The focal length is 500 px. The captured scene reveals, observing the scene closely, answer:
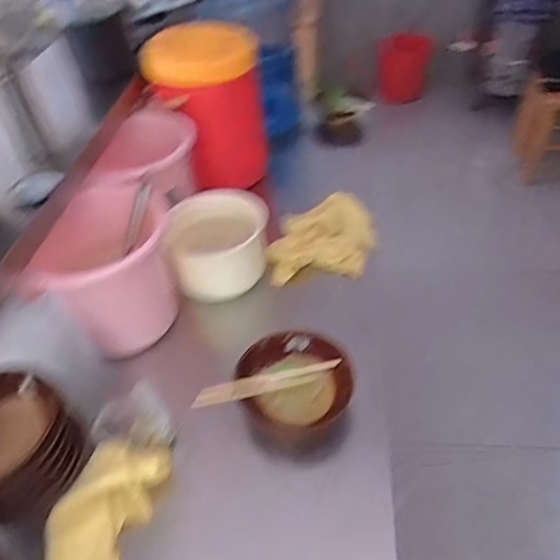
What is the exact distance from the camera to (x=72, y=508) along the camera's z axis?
26.42 inches

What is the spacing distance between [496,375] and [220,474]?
5.322 ft

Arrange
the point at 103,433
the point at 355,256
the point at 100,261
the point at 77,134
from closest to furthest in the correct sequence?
the point at 103,433
the point at 100,261
the point at 355,256
the point at 77,134

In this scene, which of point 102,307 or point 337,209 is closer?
point 102,307

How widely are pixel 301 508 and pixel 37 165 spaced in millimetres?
765

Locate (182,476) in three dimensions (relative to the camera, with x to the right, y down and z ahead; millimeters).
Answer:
(-169, 342, 868)

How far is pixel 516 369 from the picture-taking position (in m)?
2.09

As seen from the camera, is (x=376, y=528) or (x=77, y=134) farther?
(x=77, y=134)

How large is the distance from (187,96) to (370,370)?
1.68m

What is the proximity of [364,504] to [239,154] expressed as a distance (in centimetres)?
84.1

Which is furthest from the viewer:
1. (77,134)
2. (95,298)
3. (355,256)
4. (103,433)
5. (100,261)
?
(77,134)

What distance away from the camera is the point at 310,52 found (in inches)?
88.27

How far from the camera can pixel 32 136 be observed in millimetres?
870

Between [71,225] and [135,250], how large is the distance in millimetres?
136

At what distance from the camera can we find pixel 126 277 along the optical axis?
2.714 feet

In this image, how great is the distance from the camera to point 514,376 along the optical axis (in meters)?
2.07

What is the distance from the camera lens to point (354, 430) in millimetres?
882

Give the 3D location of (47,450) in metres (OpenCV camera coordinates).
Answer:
(-0.323, 0.238, 0.705)

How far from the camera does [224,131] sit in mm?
1197

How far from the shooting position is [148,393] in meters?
0.78

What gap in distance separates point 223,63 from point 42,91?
471 millimetres

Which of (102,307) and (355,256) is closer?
(102,307)

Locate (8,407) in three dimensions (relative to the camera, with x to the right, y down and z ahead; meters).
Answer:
(-0.363, 0.171, 0.681)
